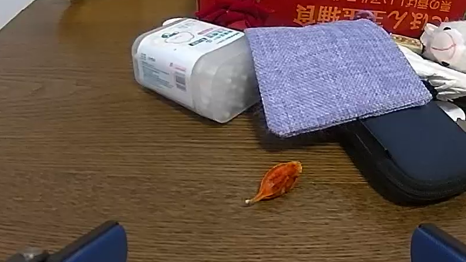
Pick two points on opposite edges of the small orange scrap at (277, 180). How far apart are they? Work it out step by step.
Real span ≈ 3.1 cm
Edges: (257, 201), (297, 161)
Apparent span = √((297 - 257)² + (201 - 161)²) = 57 px
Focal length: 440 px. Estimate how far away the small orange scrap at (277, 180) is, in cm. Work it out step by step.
Depth = focal length · real span / apparent span = 440 · 3.1 / 57 = 23.9 cm
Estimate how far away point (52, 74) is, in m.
0.324
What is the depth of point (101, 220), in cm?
20.8
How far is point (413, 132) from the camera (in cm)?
23.9
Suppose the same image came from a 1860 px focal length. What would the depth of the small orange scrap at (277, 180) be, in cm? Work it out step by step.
Depth = focal length · real span / apparent span = 1860 · 3.1 / 57 = 101.2 cm
